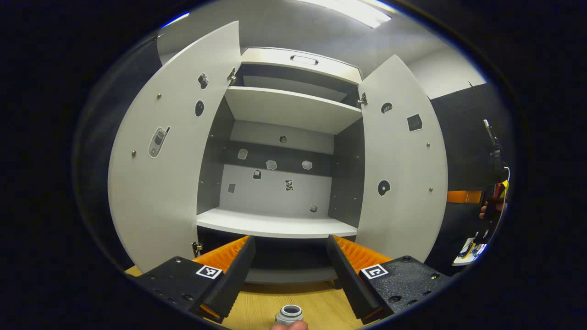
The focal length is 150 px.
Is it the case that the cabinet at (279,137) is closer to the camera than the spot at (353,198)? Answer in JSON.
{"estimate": false}
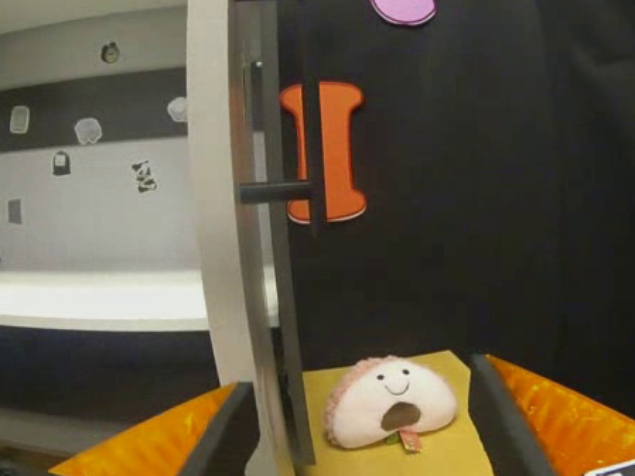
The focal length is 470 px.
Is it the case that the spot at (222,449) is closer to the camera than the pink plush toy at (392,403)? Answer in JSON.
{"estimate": true}
